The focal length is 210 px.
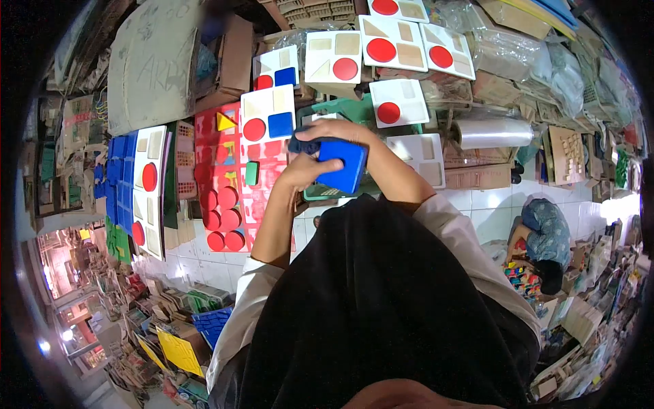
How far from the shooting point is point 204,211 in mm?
749

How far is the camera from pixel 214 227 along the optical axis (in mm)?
757

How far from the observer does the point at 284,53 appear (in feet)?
2.183

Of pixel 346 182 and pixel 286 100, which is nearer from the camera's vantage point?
pixel 346 182

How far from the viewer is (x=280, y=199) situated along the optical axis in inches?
14.74

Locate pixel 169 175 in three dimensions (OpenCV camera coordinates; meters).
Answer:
(-0.542, -0.104, 0.516)

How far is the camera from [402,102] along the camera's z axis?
710 mm

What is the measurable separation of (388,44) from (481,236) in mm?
1471

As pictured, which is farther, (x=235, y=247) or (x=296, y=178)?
(x=235, y=247)

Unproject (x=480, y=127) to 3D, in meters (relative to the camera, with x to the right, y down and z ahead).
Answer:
(0.657, -0.362, 0.734)

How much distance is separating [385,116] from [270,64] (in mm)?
522

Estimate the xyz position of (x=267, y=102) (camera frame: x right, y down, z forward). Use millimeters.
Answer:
(-249, -377, 661)

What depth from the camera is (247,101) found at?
2.153 ft

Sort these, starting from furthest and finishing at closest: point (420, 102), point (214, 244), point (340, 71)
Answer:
point (214, 244) → point (420, 102) → point (340, 71)

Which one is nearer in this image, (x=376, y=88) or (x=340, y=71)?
(x=340, y=71)

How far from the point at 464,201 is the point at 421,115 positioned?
0.843 metres

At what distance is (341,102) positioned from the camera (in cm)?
82.5

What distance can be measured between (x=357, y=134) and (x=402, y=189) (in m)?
0.125

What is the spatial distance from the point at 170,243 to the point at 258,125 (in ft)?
5.125

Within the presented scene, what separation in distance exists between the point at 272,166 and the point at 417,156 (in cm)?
53.5

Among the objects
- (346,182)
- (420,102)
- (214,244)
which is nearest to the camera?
(346,182)

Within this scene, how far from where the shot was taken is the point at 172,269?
1.979 meters

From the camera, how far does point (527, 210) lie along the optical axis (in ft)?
3.378
